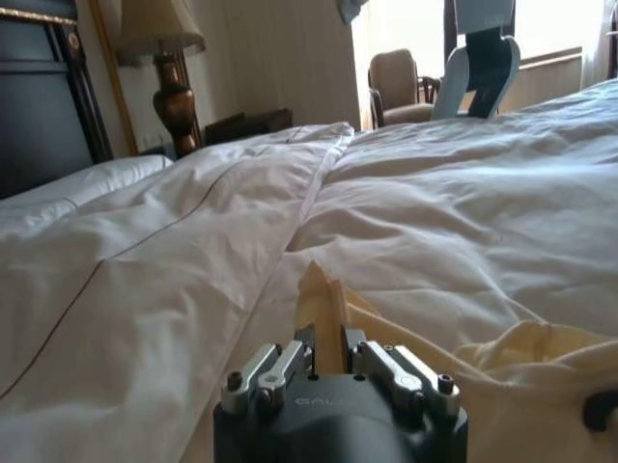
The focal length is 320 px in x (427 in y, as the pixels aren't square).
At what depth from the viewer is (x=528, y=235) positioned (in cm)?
36.5

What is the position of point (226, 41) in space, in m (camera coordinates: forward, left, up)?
(2.898, 0.810, 1.347)

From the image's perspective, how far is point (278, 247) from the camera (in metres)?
0.440

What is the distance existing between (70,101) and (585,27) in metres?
4.553

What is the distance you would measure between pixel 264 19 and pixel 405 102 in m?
1.482

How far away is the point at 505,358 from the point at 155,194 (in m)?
0.584

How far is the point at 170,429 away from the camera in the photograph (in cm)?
22.9

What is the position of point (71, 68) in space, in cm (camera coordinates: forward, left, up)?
(130.8, 101.6, 52.5)

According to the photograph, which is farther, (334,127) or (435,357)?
(334,127)

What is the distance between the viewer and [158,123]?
72.94 inches

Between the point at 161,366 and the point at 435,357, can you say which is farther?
the point at 161,366

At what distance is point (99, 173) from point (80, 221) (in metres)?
0.700

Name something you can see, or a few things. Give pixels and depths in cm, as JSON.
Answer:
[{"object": "clothes", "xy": [323, 299], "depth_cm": 22.7}]

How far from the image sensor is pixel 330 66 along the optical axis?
9.321ft

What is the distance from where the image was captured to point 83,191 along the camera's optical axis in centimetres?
85.5

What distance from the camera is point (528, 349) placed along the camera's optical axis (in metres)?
0.222

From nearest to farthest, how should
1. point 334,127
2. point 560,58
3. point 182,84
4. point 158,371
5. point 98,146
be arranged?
1. point 158,371
2. point 334,127
3. point 98,146
4. point 182,84
5. point 560,58

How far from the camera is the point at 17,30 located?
1.139 m
